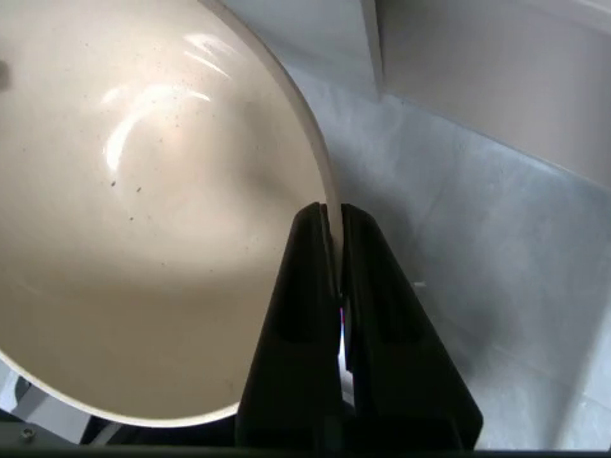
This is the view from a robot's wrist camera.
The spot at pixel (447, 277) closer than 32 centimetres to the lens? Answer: no
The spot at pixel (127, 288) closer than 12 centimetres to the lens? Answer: no
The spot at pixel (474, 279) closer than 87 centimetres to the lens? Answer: yes
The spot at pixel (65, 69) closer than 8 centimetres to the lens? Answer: no
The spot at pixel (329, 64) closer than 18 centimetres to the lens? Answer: no
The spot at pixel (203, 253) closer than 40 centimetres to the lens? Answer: yes
